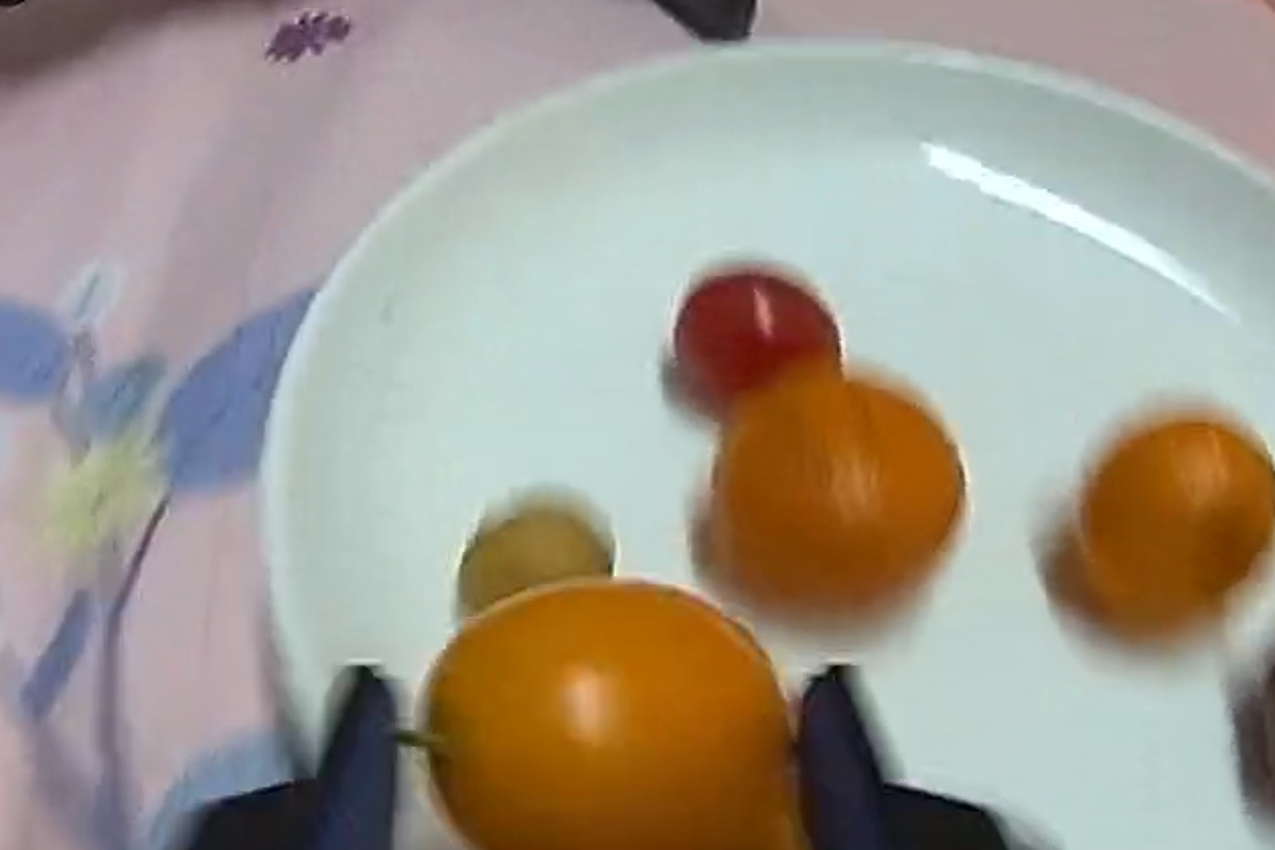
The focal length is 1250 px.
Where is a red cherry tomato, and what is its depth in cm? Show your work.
Position in the image: (744, 323)
Opposite edges: (673, 360), (819, 300)
Size in the image = sqrt((819 - 673)**2 + (360 - 300)**2) = 158 px
Actual size ~ 3.1 cm
Depth = focal length * actual size / size in the image = 1250 * 3.1 / 158 = 24.5 cm
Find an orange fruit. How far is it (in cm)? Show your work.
Position in the image: (834, 496)
Opposite edges: (715, 465), (957, 525)
Size in the image = sqrt((957 - 715)**2 + (525 - 465)**2) = 249 px
Actual size ~ 4.4 cm
Depth = focal length * actual size / size in the image = 1250 * 4.4 / 249 = 22.1 cm
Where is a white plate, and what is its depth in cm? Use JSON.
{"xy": [1036, 250], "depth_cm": 29.0}
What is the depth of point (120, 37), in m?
0.354
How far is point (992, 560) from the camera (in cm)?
23.3
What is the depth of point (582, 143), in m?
0.279
